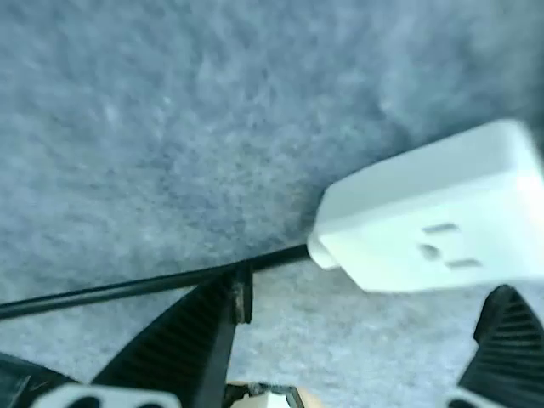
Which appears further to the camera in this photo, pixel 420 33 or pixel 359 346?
pixel 359 346

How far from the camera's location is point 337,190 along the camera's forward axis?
0.092 m

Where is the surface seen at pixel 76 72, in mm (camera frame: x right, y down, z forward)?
(-46, -30, 87)

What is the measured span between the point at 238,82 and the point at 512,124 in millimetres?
55

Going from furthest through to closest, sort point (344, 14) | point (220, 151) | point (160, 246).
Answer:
point (160, 246) > point (220, 151) > point (344, 14)

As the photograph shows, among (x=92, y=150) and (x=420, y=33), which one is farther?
(x=92, y=150)

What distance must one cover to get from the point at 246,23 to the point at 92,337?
14.2 centimetres

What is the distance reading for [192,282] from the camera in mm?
126

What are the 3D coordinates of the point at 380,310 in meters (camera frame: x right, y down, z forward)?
(0.032, 0.035, 0.125)

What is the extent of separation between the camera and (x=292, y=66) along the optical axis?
0.079 metres

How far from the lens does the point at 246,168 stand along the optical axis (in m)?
0.097

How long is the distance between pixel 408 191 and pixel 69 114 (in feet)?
0.266

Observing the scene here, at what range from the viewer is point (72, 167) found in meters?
0.104

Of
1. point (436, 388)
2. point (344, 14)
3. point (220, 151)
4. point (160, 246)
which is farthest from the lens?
point (436, 388)

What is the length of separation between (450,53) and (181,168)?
0.219 ft

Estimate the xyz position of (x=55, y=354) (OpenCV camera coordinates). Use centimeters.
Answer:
(-10.1, 6.7, 17.2)

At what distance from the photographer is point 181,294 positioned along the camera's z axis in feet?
0.436

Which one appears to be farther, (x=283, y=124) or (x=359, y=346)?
(x=359, y=346)

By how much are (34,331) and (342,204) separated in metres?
0.148

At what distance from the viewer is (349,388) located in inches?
6.27

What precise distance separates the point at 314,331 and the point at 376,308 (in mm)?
25

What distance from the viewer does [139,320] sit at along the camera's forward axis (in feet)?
0.480

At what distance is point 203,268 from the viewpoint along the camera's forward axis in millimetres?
123
